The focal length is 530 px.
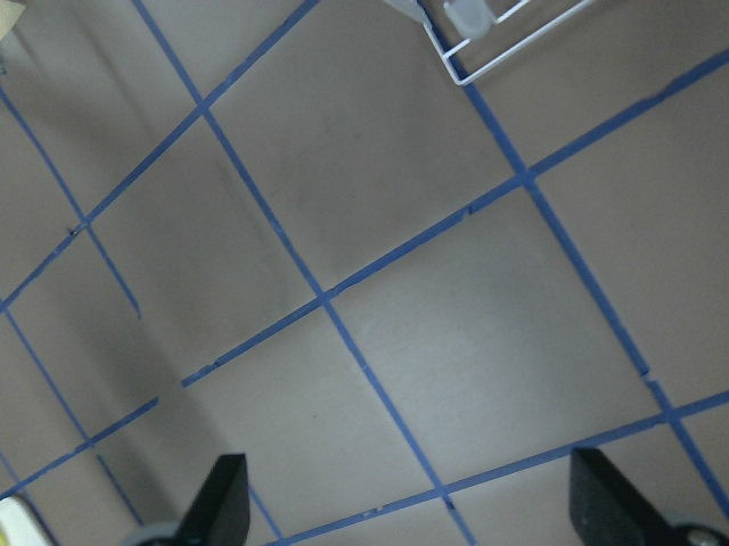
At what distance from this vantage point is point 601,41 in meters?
0.403

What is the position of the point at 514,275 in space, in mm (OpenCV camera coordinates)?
(132, 2, 474)

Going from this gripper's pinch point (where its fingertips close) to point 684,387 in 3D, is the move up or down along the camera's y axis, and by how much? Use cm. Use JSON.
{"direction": "down", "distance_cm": 3.8}

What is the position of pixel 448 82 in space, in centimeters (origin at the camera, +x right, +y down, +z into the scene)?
(7.0, -16.4, 45.5)

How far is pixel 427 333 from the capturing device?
0.521 meters

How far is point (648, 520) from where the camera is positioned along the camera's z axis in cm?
11.0

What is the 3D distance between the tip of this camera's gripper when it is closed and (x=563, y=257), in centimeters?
34.0

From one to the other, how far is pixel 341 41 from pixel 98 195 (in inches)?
14.40

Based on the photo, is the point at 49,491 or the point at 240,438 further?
the point at 49,491

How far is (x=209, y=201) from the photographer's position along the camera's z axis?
1.921 feet

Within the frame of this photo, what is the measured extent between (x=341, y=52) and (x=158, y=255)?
325 millimetres

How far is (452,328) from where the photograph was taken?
50.9cm

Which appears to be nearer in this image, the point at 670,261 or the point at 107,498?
the point at 670,261

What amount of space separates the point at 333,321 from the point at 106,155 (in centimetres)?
34.0

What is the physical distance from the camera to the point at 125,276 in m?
0.664

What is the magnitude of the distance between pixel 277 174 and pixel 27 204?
0.393 metres

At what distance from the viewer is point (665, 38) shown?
1.269 feet

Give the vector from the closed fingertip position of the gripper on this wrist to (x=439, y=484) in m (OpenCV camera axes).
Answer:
(0.064, 0.166, 0.400)

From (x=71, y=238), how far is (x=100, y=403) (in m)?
0.237

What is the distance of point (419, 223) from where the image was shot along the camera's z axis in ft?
1.628

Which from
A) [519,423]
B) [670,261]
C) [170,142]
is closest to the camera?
[670,261]

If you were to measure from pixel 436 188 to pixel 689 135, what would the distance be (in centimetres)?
20.0

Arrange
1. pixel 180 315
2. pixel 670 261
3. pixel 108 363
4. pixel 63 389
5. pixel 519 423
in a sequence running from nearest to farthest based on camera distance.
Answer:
pixel 670 261 → pixel 519 423 → pixel 180 315 → pixel 108 363 → pixel 63 389

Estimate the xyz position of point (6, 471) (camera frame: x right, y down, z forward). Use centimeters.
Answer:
(-61.6, 34.0, 89.8)

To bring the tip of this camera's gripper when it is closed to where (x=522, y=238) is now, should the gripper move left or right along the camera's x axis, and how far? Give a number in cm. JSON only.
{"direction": "right", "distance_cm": 12.4}

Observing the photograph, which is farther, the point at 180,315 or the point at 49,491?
the point at 49,491

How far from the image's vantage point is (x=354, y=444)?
1.936ft
